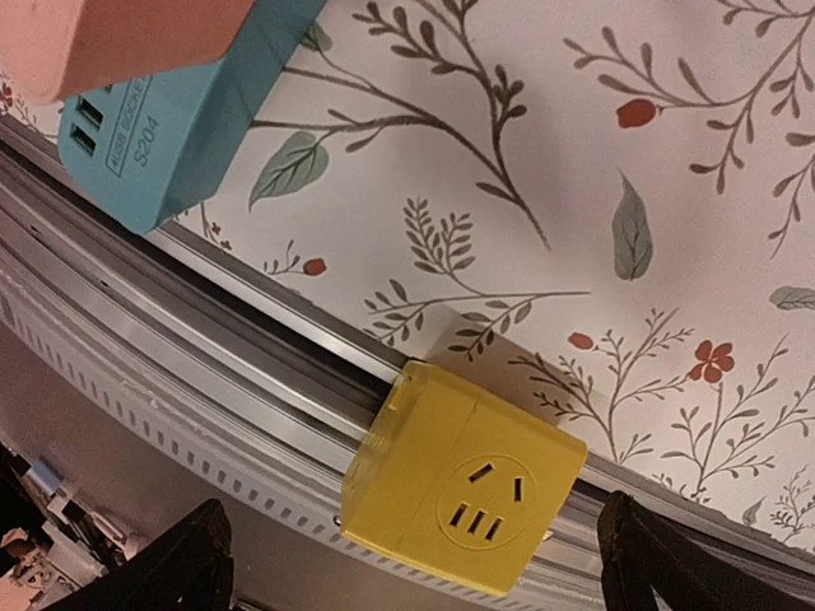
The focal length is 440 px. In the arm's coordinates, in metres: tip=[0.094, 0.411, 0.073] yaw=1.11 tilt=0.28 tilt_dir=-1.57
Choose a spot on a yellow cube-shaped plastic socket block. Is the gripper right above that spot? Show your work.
Yellow cube-shaped plastic socket block: pixel (460, 480)
Going straight down, the gripper lands at: (439, 437)
Offset right in the picture: about 0.008 m
Offset up in the picture: about -0.011 m
Picture right, in the arm's axes = (cos(yaw), sin(yaw)) = (cos(1.11), sin(1.11)) = (0.445, 0.896)
Picture up, in the arm's axes = (-sin(yaw), cos(yaw)) = (-0.896, 0.445)
Move = offset right * picture right + offset up * picture up = 0.008 * (0.445, 0.896) + (-0.011) * (-0.896, 0.445) = (0.013, 0.002) m
Target = tip + move = (0.094, 0.411) + (0.013, 0.002) = (0.107, 0.413) m
Length of the move = sqrt(0.013^2 + 0.002^2) = 0.013 m
Lined up (within 0.02 m)? 0.013 < 0.02, so yes
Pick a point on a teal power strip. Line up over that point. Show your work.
Teal power strip: pixel (148, 145)
Going straight down, the gripper lands at: (439, 437)
Offset right in the picture: about -0.074 m
Offset up in the picture: about 0.082 m
Picture right, in the arm's axes = (cos(yaw), sin(yaw)) = (cos(1.11), sin(1.11)) = (0.445, 0.896)
Picture up, in the arm's axes = (-sin(yaw), cos(yaw)) = (-0.896, 0.445)
Move = offset right * picture right + offset up * picture up = -0.074 * (0.445, 0.896) + 0.082 * (-0.896, 0.445) = (-0.106, -0.030) m
Target = tip + move = (0.094, 0.411) + (-0.106, -0.030) = (-0.012, 0.381) m
Length of the move = sqrt((-0.106)^2 + (-0.030)^2) = 0.110 m
Lined up already (within 0.02 m)? 0.110 >= 0.02, so no
